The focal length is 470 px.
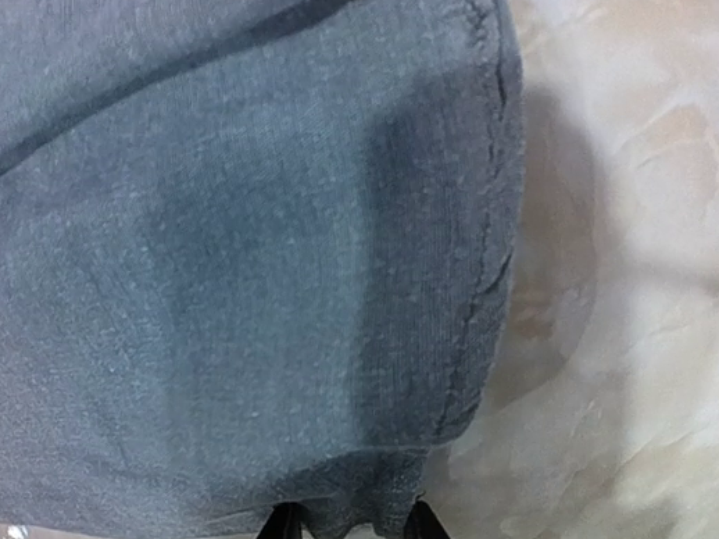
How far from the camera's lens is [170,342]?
0.276 feet

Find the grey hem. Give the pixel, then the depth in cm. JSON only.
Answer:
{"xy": [357, 498], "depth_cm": 9.1}

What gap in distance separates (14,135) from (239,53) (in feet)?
0.16

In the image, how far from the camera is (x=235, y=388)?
0.280 feet

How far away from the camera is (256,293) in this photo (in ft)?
0.26

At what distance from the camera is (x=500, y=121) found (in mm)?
69

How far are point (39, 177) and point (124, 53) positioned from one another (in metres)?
0.03

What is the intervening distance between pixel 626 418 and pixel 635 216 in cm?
4.2

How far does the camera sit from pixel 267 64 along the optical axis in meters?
0.07

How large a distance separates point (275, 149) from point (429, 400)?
0.166 feet

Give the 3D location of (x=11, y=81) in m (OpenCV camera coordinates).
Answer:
(-0.067, -0.037, 0.070)

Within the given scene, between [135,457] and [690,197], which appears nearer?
[690,197]

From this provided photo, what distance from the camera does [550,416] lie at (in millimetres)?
85

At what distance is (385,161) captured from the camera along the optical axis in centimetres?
7.2

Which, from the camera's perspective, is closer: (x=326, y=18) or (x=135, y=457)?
(x=326, y=18)

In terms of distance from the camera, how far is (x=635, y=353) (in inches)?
3.16

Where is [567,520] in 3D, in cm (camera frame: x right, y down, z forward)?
(4.8, 5.7, 9.2)
